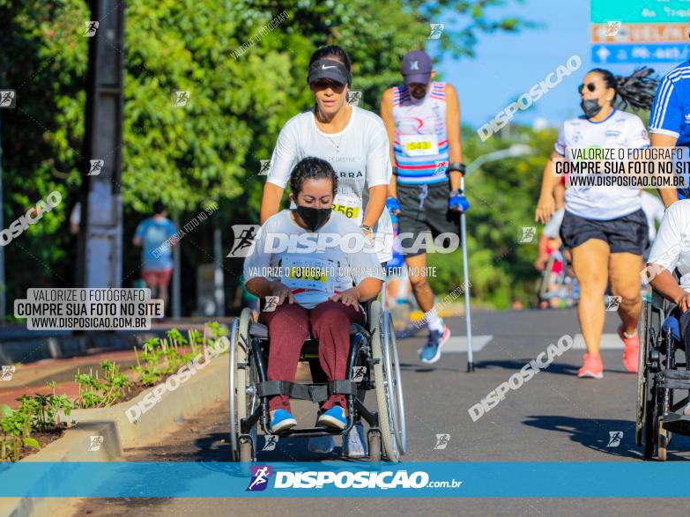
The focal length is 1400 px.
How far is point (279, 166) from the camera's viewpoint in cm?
772

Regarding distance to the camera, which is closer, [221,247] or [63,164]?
[63,164]

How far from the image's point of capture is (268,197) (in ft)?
24.6

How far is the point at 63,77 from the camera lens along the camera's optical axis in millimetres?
22606

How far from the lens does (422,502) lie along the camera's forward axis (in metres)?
5.94

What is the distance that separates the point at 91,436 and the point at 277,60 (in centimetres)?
2019

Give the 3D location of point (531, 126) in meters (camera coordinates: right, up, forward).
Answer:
(10.26, 7.26, 76.82)

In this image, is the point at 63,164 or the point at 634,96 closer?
the point at 634,96

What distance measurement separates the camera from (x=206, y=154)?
80.1 ft

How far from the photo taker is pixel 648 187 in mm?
10666

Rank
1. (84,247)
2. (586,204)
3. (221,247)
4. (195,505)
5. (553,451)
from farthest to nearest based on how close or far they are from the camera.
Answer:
(221,247)
(84,247)
(586,204)
(553,451)
(195,505)

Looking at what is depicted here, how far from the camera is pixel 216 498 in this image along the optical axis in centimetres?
612

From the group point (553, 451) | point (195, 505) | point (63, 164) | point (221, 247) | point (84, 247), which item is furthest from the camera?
point (221, 247)

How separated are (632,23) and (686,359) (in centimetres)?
1733

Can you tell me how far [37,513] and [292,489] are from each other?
1.20 meters

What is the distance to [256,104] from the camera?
82.8 feet

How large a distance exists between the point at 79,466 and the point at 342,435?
1423 mm

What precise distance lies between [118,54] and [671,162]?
8792mm

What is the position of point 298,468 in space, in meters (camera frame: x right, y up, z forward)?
(-0.22, -1.01, 6.74)

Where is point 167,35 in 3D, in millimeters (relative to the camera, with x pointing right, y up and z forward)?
(-3008, 3786, 23800)

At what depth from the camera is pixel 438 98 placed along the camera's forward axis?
35.9 feet

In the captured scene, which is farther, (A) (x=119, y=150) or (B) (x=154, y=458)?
(A) (x=119, y=150)

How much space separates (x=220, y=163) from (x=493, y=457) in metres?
18.2
